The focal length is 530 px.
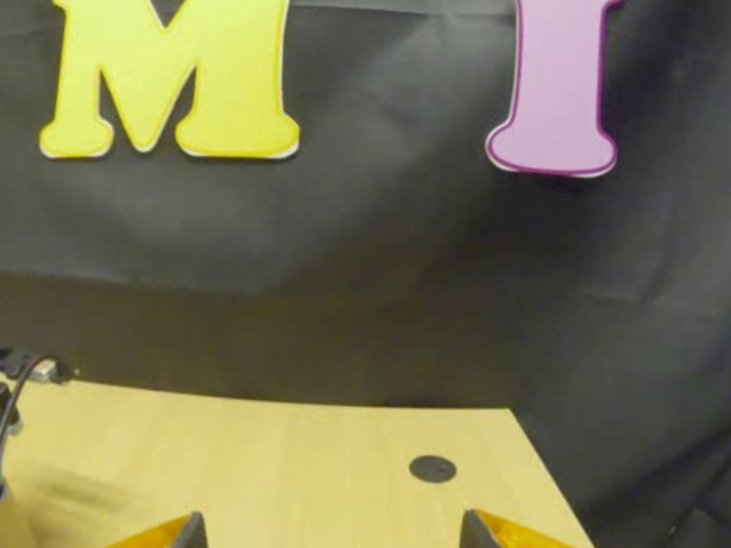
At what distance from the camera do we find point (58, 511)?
37.8cm

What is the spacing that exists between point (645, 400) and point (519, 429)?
193mm

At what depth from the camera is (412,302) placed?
61.4 centimetres

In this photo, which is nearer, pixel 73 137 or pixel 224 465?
pixel 224 465

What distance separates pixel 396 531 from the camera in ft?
1.415

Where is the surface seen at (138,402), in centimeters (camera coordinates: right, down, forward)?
(-28.8, 18.4, 59.2)

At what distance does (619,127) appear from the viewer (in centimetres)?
54.2

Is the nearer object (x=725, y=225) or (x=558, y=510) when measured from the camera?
(x=558, y=510)

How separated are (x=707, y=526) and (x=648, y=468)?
0.204 m

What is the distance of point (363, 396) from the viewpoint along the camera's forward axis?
65.1 centimetres

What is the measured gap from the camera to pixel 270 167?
582 mm

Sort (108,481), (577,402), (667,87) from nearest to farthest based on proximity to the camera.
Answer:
(108,481), (667,87), (577,402)

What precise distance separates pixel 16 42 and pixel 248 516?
750 mm

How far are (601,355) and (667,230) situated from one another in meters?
0.205

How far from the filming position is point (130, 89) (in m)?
0.565

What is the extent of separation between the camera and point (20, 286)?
57.5 cm

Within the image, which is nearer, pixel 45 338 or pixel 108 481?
pixel 108 481

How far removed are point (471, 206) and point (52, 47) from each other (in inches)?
23.83

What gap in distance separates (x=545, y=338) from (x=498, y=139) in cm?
28.6

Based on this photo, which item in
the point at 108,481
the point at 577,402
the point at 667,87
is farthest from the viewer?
the point at 577,402

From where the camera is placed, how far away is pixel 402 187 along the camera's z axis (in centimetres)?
57.8

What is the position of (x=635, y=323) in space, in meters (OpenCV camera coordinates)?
(0.354, 0.070, 0.604)

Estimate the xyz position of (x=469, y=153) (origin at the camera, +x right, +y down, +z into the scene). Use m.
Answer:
(0.120, -0.156, 0.565)
